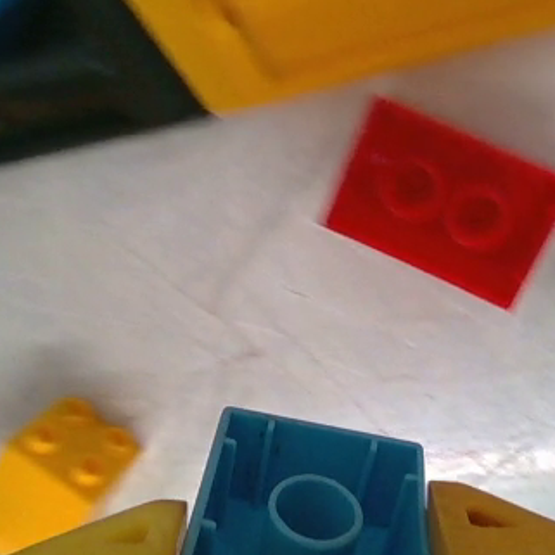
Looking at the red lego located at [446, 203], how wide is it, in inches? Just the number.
1.2

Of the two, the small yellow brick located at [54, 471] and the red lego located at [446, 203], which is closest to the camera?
red lego

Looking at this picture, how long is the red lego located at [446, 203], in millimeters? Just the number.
46

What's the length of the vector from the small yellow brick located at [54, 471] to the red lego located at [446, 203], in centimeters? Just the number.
12.9

